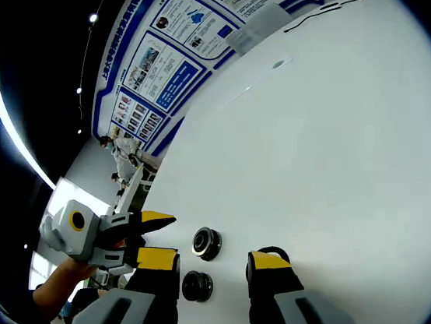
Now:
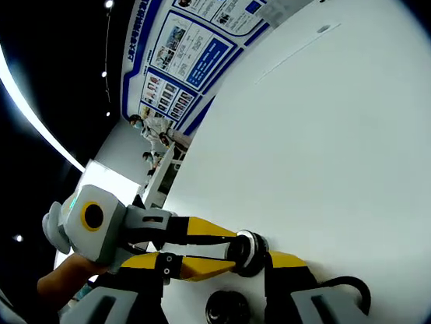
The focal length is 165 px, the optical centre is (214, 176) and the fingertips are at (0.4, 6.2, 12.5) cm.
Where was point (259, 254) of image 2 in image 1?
[214, 244]
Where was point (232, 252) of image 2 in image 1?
[196, 243]
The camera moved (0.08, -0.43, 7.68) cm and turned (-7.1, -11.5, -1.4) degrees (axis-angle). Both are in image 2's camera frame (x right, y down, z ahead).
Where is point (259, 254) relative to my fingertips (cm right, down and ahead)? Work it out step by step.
Match in image 1: (214, 244)
Lens distortion: too large to triangulate
Depth by eye ≈ 12.2 cm
Right of the camera ≈ 3.8 cm
Down from the camera ≈ 6.5 cm
Offset = (right, down, depth) - fingertips = (3.8, 6.5, 12.2) - (0.4, 6.2, 12.5) = (3.4, 0.3, -0.3) cm
Between the fingers? maybe
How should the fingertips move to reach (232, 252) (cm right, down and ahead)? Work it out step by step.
Match in image 1: (196, 243)
Lens distortion: small
Without the rotation = (196, 243) rotated by (7.1, 11.5, 1.4) degrees = (228, 220)
Shift in y = 220 - 252 = -32 px
Pixels from centre = 220 - 176 = 44 px
Depth = (focal length × move down - pixels from centre × move ahead) / shift = (165 × (-0.43) - 44 × 7.68) / (-32) = (-70.95 - 337.92) / (-32) = -408.87 / (-32) = 12.8 cm
Right of the camera ≈ 1.5 cm
Down from the camera ≈ 6.4 cm
Offset = (right, down, depth) - fingertips = (1.5, 6.4, 12.8) - (0.4, 6.2, 12.5) = (1.1, 0.2, 0.3) cm
Between the fingers? yes
